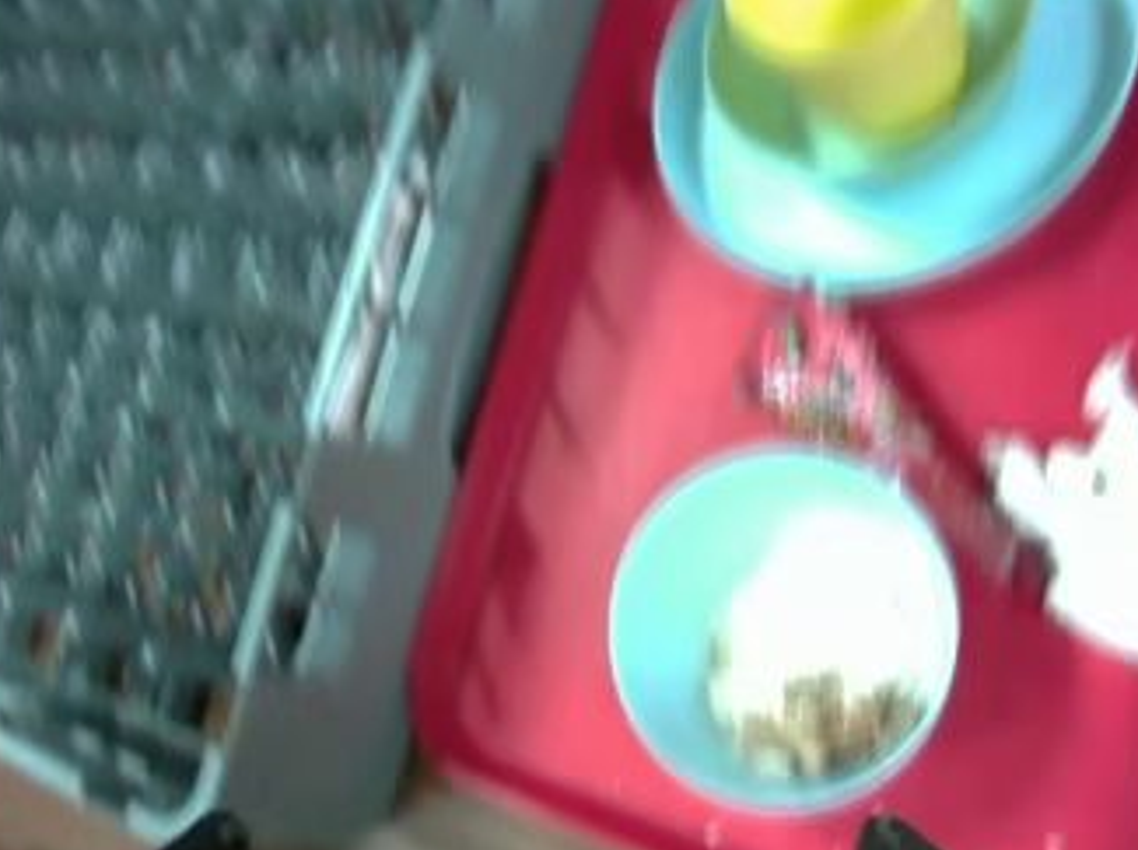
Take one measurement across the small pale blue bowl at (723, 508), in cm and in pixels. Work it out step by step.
True span ≈ 12.2 cm
Edge pixels: (784, 445), (784, 813)
Span in the image = 813 - 445 = 368 px
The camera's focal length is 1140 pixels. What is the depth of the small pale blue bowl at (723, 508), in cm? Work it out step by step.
Depth = focal length · true span / span in the image = 1140 · 12.2 / 368 = 37.8 cm
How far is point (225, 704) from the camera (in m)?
0.424
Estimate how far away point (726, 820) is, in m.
0.411
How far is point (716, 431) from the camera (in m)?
0.452
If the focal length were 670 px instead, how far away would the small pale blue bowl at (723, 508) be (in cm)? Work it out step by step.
Depth = focal length · true span / span in the image = 670 · 12.2 / 368 = 22.2 cm
